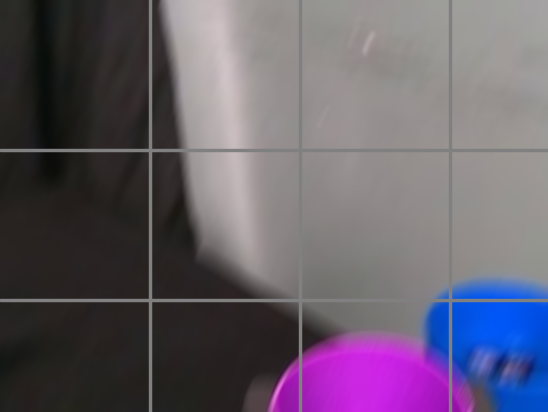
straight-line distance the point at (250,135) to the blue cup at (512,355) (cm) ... 79
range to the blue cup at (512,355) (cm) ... 24
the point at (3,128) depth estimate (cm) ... 79
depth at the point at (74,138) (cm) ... 88
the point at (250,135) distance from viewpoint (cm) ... 100
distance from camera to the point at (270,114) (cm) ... 94
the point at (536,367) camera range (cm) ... 24
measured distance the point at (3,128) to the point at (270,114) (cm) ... 38
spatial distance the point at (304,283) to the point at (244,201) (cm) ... 19
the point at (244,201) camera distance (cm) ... 109
